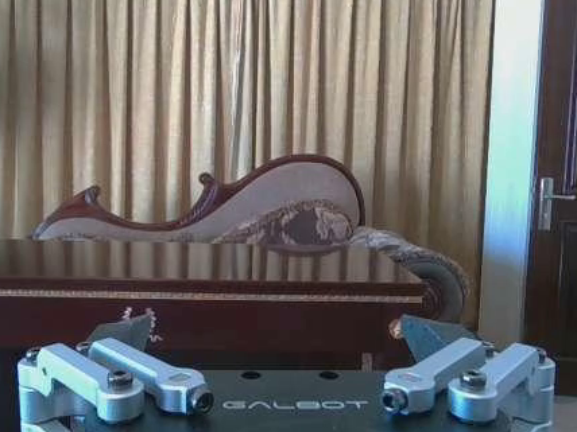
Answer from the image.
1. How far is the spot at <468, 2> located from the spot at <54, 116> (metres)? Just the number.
2.634
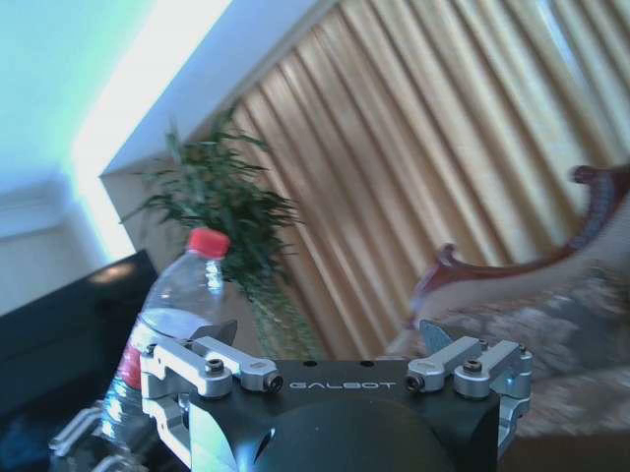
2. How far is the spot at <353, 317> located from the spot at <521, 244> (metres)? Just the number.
1.181
